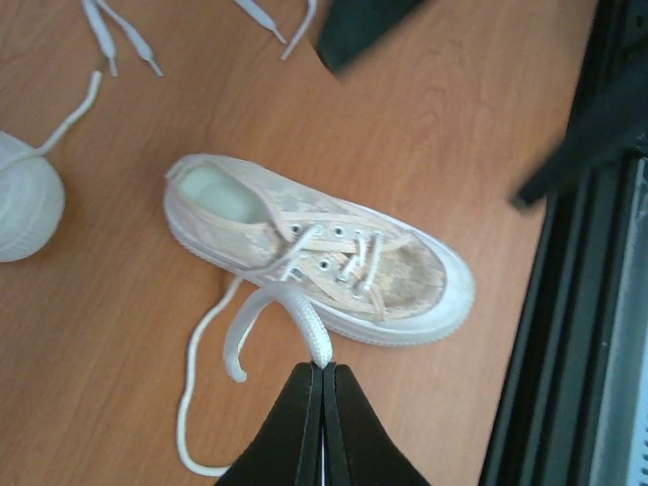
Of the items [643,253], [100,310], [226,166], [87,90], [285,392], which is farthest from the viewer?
[643,253]

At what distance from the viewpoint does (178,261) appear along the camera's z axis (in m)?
0.324

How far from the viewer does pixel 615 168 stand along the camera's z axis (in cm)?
39.5

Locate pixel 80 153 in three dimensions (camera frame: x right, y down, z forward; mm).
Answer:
(-204, -78, 334)

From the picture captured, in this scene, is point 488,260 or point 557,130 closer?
point 488,260

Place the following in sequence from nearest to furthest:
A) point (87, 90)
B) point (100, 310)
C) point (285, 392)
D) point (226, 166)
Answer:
point (285, 392), point (226, 166), point (100, 310), point (87, 90)

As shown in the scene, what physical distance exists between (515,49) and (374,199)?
0.236 meters

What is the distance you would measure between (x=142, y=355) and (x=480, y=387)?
274 millimetres

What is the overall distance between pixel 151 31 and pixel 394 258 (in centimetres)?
30.7

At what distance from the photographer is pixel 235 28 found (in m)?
0.378

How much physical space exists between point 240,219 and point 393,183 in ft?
0.501

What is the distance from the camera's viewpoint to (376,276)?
0.305 metres

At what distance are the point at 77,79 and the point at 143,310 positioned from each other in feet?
0.708

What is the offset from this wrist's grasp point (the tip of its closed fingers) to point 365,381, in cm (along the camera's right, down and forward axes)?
(3.5, 7.5, 22.4)

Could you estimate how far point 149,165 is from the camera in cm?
33.9

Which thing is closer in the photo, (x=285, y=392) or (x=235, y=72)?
(x=285, y=392)

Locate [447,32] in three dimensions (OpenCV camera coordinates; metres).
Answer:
(0.132, -0.220, 0.407)

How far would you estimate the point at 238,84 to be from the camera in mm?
366

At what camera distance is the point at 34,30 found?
1.159ft

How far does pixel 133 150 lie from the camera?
13.38 inches

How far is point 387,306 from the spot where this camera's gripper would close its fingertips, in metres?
0.201

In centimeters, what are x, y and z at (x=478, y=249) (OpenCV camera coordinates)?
(14.3, 0.4, 35.7)

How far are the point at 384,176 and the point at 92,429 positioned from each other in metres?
0.310

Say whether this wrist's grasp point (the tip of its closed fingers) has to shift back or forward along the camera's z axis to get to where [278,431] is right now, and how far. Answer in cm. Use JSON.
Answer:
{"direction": "back", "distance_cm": 3.2}

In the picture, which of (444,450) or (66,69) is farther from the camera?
(66,69)

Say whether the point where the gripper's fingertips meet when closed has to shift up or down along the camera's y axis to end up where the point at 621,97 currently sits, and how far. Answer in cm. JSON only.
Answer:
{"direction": "up", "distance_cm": 6.0}

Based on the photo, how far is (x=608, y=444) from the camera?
0.330m
